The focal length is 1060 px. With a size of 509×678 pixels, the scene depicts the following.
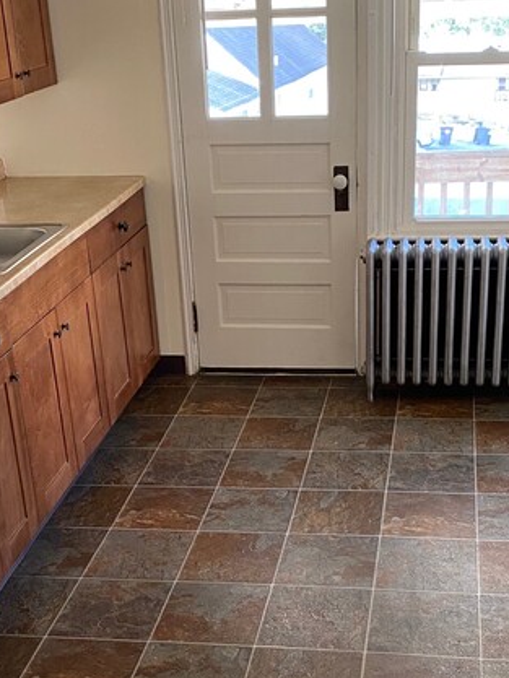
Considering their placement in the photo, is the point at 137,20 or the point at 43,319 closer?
the point at 43,319

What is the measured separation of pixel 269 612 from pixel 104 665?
0.51 meters

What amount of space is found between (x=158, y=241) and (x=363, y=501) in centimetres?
166

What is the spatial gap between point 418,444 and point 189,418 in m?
0.97

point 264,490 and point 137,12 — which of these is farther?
point 137,12

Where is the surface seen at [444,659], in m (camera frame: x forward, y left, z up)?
(2.76, -0.51, -0.85)

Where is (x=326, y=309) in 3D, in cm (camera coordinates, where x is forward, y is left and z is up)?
(469, -31, 12)

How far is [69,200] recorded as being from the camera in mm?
4170

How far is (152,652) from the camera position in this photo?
9.43ft

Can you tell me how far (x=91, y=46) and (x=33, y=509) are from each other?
2.11 metres

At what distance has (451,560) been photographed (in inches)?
128

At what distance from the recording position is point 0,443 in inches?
121

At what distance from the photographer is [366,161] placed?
4437 millimetres

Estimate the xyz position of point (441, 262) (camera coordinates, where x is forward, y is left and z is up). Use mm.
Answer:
(4324, -754, 303)

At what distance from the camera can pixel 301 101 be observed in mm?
4449

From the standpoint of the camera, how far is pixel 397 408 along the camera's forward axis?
14.4 feet

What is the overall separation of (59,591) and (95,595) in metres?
0.12

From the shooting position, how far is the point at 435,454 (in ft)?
13.1

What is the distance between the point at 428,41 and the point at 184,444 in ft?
6.05

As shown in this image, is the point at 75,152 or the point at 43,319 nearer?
the point at 43,319

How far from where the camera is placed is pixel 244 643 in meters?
2.90
